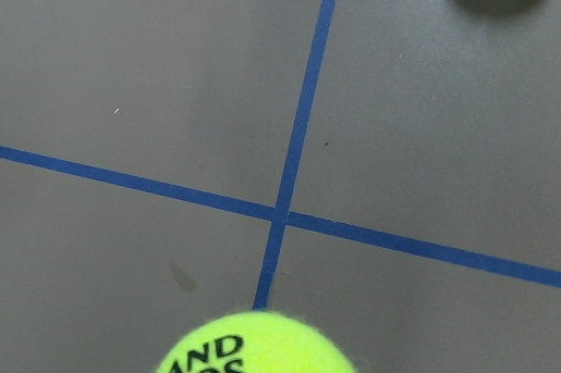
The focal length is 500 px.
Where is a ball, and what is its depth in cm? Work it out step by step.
Position in the image: (247, 360)
Opposite edges: (162, 360), (348, 360)
Apparent size = 348 - 162 = 186 px
True size ≈ 5.9 cm
Depth = focal length × true size / apparent size = 500 × 5.9 / 186 = 15.9 cm
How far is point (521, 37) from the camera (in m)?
0.341
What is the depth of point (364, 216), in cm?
34.5
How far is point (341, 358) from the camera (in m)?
0.159
